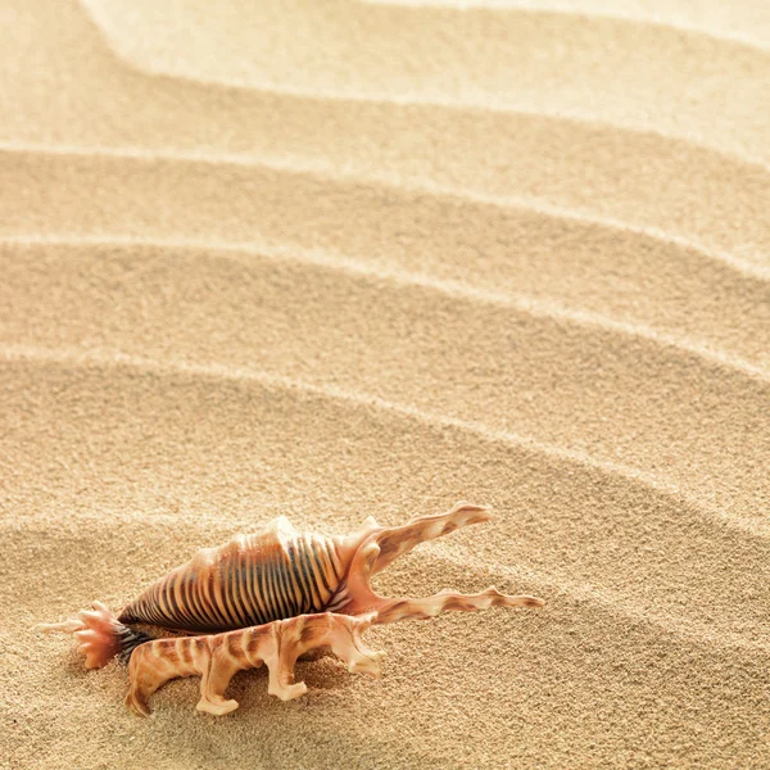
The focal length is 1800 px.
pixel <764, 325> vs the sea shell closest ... The sea shell
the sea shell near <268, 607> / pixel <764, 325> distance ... 20.6cm
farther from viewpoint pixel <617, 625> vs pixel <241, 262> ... Pixel <241, 262>
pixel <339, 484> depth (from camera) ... 55.5cm
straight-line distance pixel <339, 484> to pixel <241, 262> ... 11.6cm
